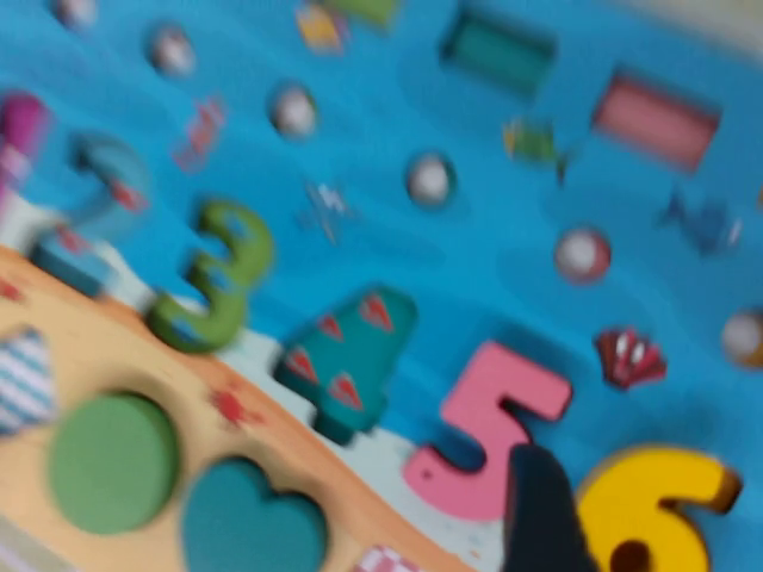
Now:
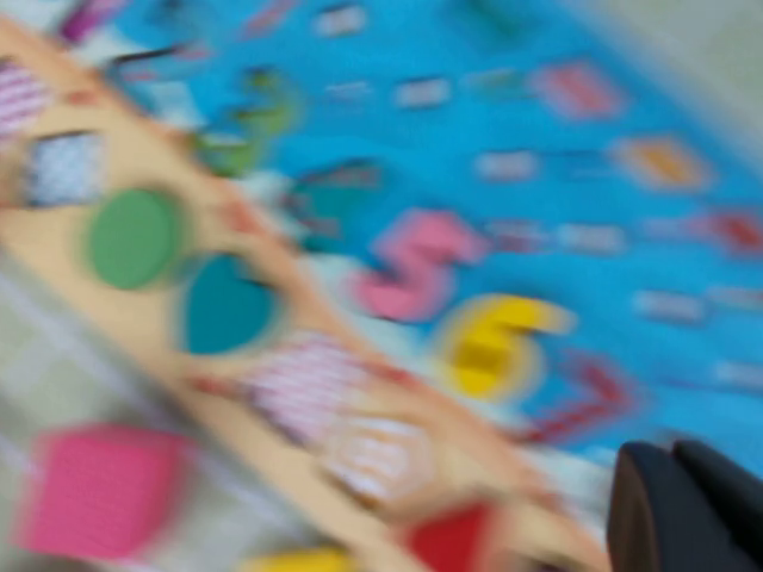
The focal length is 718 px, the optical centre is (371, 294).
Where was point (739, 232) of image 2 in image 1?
out of view
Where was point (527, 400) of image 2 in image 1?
out of view
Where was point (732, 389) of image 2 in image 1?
out of view
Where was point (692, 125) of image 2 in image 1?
out of view
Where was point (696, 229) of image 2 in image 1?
out of view
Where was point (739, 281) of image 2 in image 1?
out of view
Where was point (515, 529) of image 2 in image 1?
out of view
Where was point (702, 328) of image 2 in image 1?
out of view
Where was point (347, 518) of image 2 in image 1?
out of view
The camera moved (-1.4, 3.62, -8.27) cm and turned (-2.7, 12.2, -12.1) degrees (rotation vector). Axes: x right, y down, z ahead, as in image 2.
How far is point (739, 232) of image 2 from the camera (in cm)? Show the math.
Same point in image 1: out of view, so can't triangulate
Estimated depth: about 29.6 cm
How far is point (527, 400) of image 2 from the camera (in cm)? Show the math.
Same point in image 1: out of view, so can't triangulate
Estimated depth: about 28.9 cm
